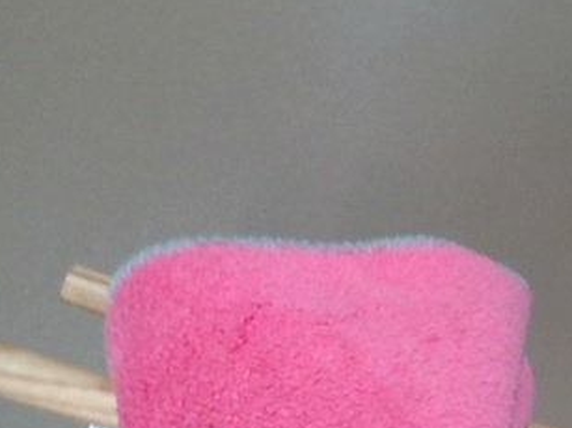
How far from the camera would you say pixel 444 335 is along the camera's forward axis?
0.516ft

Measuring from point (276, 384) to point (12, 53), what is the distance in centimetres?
34.8

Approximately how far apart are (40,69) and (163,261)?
0.289m

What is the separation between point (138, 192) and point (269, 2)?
15.6cm

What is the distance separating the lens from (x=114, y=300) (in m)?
0.181

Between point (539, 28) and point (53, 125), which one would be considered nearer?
point (53, 125)

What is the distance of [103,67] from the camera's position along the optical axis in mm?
441

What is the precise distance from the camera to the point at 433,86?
1.464 ft

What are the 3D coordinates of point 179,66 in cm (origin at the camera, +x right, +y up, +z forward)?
(-5.8, 8.3, 44.4)

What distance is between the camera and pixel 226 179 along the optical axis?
1.328 feet

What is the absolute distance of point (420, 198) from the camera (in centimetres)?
40.3

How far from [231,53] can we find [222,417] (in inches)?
13.03

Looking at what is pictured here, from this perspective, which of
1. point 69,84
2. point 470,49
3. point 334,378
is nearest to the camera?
point 334,378

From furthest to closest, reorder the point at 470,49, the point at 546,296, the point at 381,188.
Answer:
the point at 470,49 > the point at 381,188 > the point at 546,296

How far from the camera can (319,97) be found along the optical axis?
1.434 ft

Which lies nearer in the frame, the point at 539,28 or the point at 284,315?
the point at 284,315

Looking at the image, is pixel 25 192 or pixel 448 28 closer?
pixel 25 192

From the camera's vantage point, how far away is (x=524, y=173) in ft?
1.364

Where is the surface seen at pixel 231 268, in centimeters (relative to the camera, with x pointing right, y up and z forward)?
(-1.3, -1.4, 17.8)

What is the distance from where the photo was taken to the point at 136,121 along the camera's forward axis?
0.422 m

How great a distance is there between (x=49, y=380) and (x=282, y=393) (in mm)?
93

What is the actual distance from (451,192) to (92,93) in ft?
0.675

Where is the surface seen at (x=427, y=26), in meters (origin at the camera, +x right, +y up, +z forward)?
(0.091, 0.119, 0.472)
